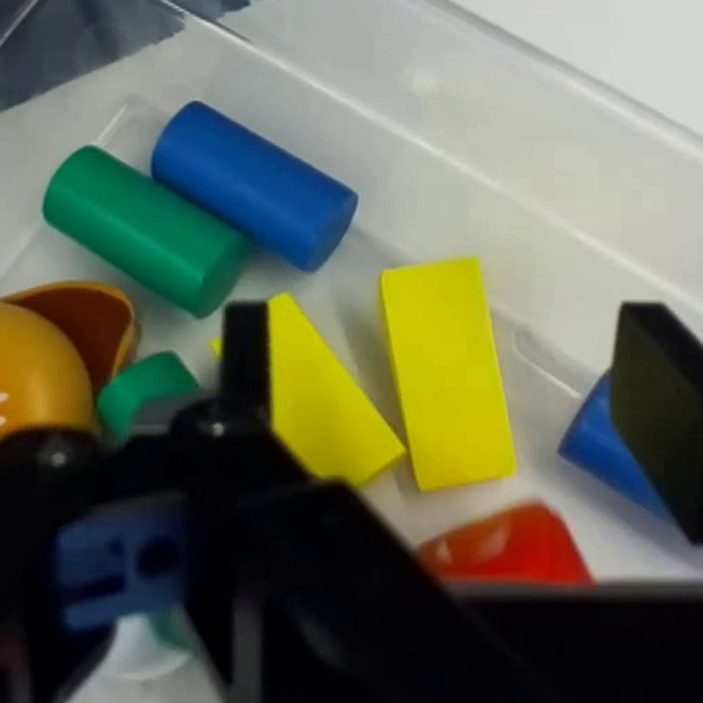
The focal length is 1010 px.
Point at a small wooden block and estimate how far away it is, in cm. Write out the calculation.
Pixel: (433, 294)
Opposite edges: (427, 265), (467, 483)
Size in the image = √((467 − 427)² + (483 − 265)²) = 222 px
True size ≈ 6.2 cm
Distance from the camera = focal length × true size / size in the image = 1010 × 6.2 / 222 = 28.2 cm
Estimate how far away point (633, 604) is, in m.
0.094
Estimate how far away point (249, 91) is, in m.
0.341
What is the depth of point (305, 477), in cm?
11.2
